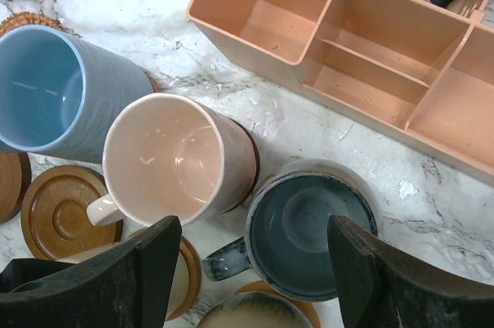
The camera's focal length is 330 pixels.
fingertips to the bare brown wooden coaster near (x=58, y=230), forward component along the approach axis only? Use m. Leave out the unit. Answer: 0.095
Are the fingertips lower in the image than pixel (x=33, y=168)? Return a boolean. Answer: True
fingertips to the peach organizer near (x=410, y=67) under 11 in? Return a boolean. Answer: True
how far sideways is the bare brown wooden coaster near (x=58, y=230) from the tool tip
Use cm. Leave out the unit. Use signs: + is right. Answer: -20.4
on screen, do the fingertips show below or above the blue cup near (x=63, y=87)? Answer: Below
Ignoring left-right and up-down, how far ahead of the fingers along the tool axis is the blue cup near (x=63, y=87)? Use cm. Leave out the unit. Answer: 18.7
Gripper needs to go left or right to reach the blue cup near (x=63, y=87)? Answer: left
